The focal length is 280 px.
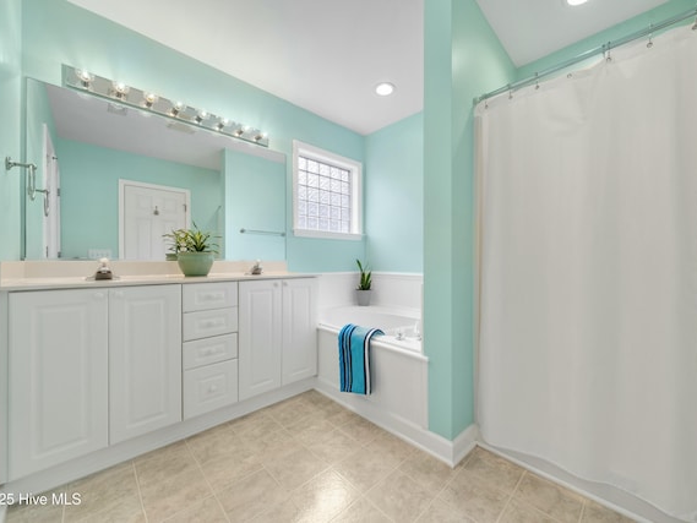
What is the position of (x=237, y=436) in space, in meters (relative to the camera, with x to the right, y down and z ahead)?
(-0.67, 1.06, 1.74)

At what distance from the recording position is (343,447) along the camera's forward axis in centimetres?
160

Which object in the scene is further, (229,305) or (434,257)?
(229,305)

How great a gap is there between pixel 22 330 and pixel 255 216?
1.52 metres

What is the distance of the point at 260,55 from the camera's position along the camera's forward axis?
2.12 m

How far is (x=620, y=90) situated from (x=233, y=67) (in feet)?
8.15

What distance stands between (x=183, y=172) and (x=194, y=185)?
112mm

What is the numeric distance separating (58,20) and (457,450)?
3.33 meters

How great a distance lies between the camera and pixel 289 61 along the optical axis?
2.17 metres

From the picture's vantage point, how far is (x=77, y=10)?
1.77 m

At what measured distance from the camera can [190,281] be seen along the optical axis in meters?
1.72

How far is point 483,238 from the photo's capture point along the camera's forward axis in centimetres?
156

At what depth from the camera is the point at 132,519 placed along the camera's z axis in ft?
3.89

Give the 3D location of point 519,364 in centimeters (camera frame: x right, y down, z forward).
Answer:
(89, 53, 140)

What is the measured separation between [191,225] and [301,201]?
3.69ft

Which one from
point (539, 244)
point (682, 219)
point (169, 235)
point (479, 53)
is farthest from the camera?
point (169, 235)

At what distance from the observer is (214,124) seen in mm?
2258

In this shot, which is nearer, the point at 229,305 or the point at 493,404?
the point at 493,404

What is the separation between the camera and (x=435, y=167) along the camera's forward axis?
4.95 ft

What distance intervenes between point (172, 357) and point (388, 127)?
2.89 m

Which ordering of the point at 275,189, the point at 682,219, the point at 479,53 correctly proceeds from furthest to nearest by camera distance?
the point at 275,189, the point at 479,53, the point at 682,219

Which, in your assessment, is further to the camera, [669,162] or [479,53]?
[479,53]

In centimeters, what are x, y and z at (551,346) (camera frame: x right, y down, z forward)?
(98, 40, 130)
